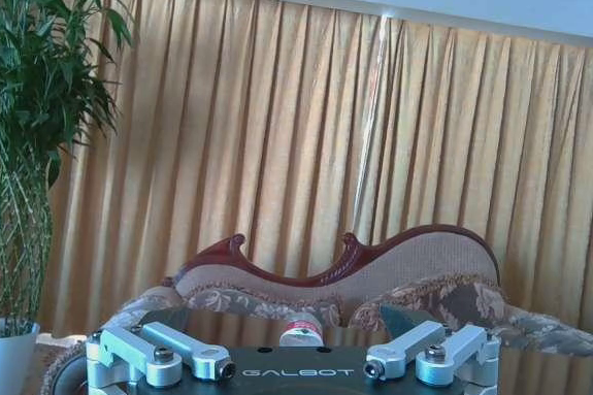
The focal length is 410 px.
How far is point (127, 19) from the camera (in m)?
2.478
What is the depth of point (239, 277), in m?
1.965
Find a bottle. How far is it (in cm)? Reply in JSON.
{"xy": [302, 331], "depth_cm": 62.3}
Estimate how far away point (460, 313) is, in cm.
177.6
